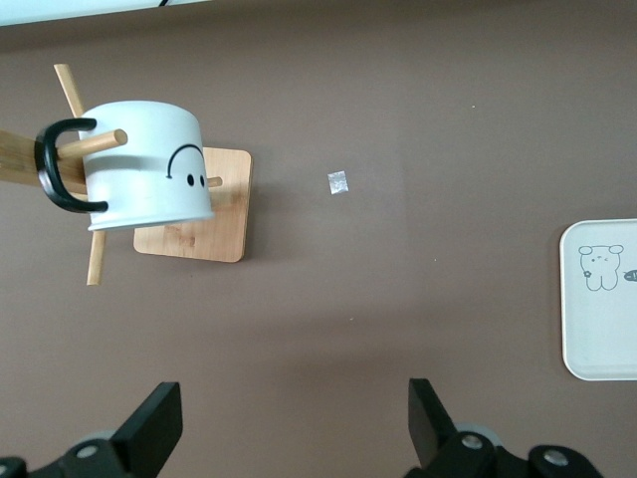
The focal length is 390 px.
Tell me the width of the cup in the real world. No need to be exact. 110 mm
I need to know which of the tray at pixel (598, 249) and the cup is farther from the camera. the tray
